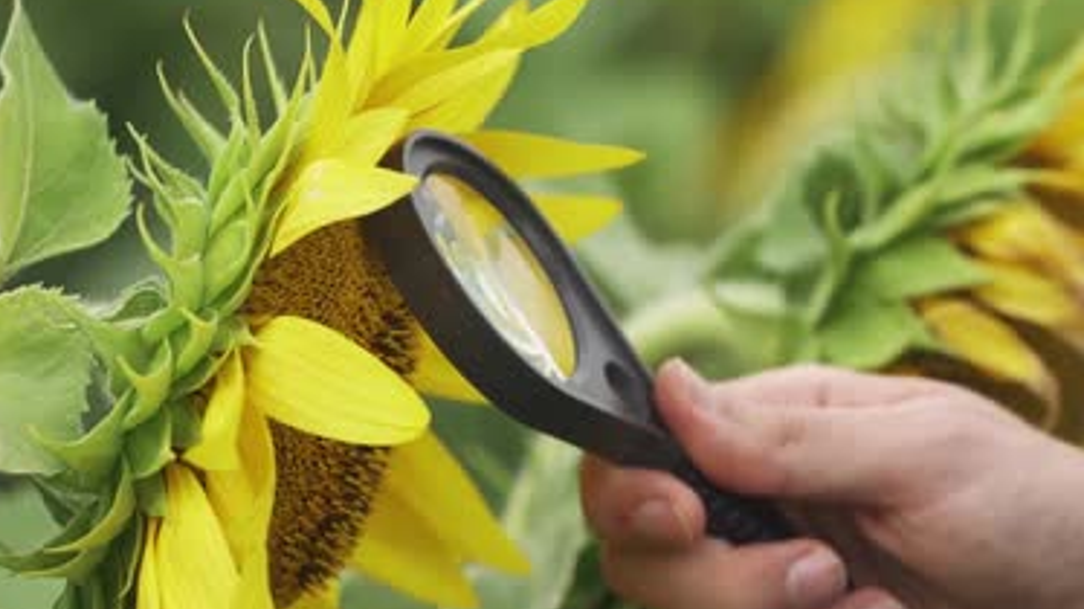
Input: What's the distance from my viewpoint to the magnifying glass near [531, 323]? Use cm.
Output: 83.5 cm
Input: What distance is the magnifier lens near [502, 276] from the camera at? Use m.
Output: 0.839 m
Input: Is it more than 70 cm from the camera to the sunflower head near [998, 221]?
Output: Yes
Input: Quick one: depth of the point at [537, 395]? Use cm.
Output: 81.5 cm
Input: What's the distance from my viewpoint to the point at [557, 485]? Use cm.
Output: 92.5 cm
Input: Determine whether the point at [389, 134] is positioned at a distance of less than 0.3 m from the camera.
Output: No
